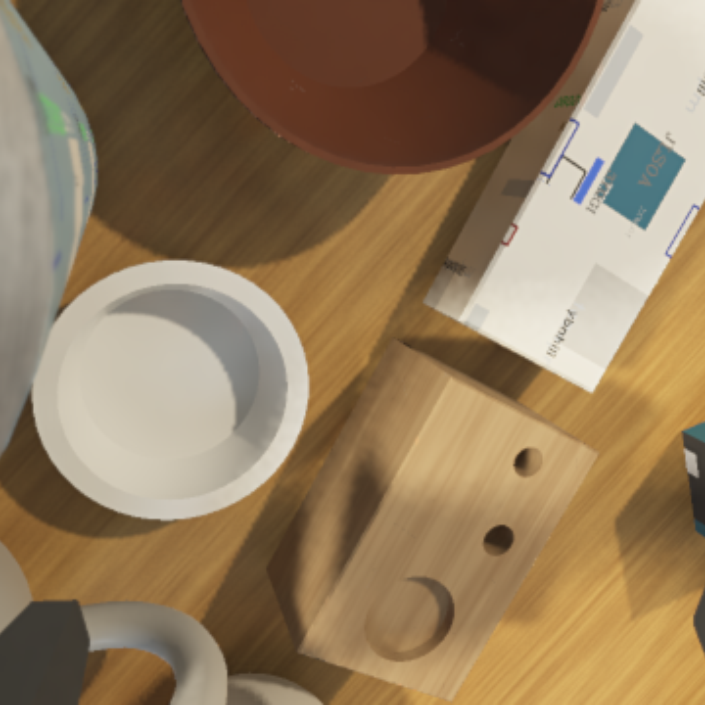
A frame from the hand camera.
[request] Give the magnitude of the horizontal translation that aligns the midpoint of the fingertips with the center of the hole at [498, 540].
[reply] 0.049 meters
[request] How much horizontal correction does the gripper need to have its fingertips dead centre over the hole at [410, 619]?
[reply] 0.046 meters
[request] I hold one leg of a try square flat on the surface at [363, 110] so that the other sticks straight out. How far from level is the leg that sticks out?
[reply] 37 degrees
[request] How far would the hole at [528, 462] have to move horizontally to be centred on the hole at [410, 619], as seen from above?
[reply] 0.044 meters
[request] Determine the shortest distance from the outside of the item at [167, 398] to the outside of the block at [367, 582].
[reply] 0.017 meters
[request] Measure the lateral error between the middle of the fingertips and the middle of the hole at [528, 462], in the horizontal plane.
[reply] 0.050 meters
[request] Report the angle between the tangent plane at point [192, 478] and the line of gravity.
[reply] 15 degrees
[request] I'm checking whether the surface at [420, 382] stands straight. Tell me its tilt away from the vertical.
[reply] 0 degrees
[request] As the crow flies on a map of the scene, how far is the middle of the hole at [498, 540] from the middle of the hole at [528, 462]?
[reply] 0.019 meters
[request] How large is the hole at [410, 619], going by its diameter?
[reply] 0.021 meters
